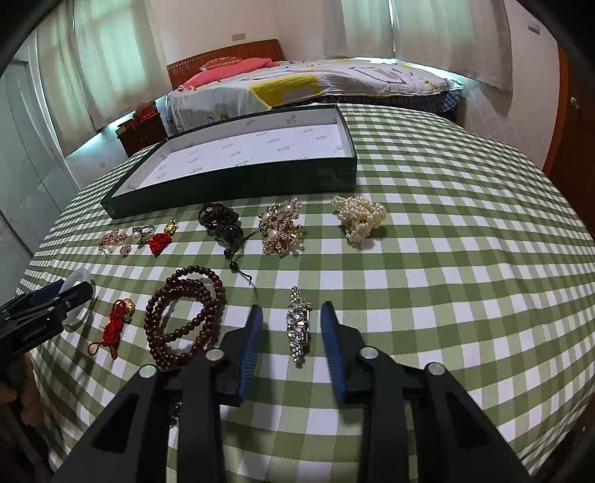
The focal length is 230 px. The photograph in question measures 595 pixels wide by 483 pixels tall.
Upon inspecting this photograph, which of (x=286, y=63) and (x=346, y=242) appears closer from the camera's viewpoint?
(x=346, y=242)

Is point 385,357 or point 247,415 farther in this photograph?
point 247,415

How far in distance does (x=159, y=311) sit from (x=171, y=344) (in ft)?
0.09

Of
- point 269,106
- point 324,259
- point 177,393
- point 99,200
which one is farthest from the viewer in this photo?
point 269,106

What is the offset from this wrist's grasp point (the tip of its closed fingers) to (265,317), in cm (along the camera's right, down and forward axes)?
(-1.6, 0.1, 0.4)

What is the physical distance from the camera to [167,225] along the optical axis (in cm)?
20.5

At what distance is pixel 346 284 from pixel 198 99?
1.15 m

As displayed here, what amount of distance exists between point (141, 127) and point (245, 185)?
2.17 m

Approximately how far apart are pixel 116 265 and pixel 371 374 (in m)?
0.25

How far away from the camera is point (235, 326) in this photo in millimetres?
132

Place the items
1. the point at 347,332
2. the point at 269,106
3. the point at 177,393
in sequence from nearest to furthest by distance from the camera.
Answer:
1. the point at 177,393
2. the point at 347,332
3. the point at 269,106

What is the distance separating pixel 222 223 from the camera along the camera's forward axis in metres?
0.18

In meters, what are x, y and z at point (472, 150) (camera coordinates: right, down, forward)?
(0.292, -0.168, 0.245)

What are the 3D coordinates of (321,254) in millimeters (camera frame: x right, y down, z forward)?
(22, -1, 158)

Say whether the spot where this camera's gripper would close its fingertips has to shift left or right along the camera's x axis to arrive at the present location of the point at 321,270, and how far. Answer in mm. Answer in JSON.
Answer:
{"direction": "right", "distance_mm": 20}

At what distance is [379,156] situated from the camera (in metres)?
0.24

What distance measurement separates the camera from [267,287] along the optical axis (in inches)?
5.79

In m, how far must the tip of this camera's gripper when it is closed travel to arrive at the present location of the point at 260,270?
0.04

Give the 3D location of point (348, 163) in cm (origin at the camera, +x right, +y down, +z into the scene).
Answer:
(4.9, -7.7, 17.5)

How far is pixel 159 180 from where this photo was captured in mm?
297

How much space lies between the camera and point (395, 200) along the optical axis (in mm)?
184

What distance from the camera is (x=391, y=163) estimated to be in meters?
0.23

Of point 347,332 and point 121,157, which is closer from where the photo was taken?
point 347,332

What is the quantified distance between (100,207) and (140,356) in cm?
34.9

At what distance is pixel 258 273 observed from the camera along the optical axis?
15.6cm

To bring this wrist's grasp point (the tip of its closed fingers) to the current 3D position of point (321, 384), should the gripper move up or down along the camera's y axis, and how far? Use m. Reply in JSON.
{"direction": "down", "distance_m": 0.029}

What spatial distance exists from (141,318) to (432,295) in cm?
20.6
